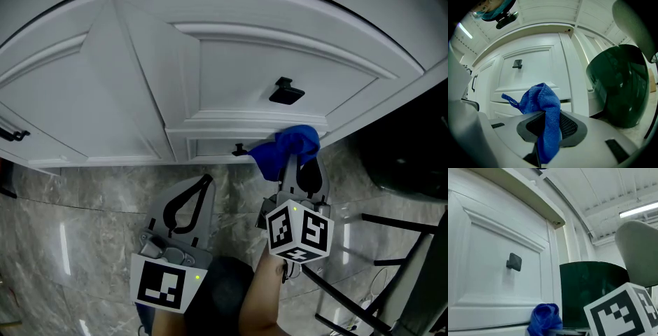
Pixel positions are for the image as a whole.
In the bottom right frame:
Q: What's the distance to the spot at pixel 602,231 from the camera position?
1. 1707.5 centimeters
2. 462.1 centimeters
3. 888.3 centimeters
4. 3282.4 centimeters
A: 2
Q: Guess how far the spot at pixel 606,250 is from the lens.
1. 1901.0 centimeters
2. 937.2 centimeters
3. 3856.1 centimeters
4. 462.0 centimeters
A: 4
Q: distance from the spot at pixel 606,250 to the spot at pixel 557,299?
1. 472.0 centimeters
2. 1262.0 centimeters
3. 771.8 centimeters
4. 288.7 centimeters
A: 1
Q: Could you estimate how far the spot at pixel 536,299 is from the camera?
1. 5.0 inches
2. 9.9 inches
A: 2
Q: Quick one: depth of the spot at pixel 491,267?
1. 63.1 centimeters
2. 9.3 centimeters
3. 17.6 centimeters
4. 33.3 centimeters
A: 3
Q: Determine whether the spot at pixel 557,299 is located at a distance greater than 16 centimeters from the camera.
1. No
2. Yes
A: 2
